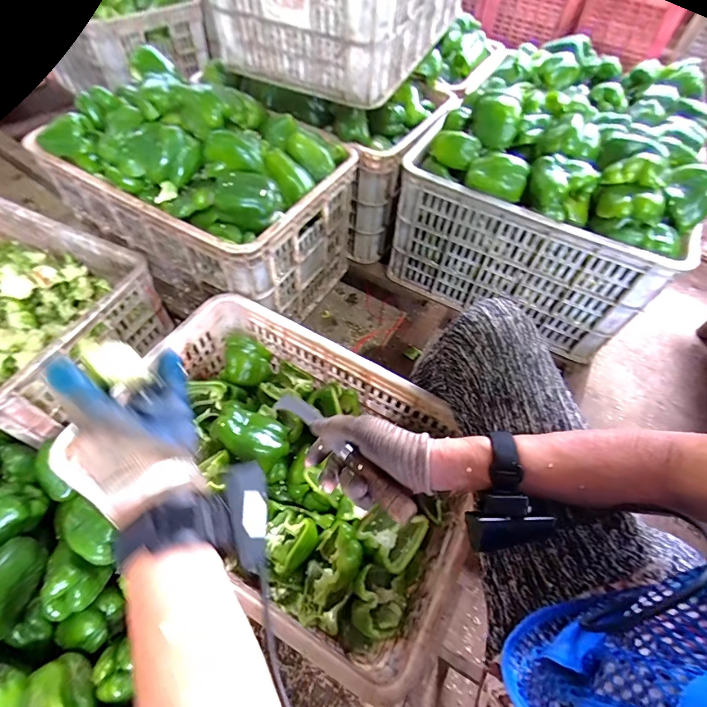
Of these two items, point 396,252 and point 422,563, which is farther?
point 396,252

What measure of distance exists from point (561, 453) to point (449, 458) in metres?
0.10

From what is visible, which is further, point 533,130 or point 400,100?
point 400,100

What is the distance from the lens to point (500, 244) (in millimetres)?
730

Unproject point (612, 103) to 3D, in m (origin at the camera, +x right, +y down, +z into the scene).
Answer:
(0.547, -0.529, 0.817)

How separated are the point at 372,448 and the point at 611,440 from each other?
21.0 cm

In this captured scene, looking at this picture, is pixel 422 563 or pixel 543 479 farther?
pixel 422 563

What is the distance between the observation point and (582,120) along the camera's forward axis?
664mm

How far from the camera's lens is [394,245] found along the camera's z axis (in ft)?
2.81

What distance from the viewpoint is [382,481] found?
14.67 inches

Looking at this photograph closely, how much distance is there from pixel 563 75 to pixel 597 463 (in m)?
0.93

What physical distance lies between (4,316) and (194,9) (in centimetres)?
99.5

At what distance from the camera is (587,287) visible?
70.6 cm

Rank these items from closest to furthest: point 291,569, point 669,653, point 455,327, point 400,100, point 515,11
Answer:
point 669,653 < point 455,327 < point 291,569 < point 400,100 < point 515,11

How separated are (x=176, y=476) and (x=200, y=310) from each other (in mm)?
410

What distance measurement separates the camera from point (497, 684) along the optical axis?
304mm

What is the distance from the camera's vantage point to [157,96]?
629 millimetres

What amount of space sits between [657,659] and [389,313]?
0.86 metres

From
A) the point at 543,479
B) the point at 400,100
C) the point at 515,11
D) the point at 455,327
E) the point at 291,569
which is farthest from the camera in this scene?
the point at 515,11

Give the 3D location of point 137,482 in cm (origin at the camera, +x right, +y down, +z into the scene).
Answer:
(-14.7, 8.8, 26.3)

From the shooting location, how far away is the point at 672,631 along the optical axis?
22.6 centimetres

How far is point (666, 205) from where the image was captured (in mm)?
615

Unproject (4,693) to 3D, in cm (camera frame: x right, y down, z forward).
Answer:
(-41.4, 40.3, 45.9)
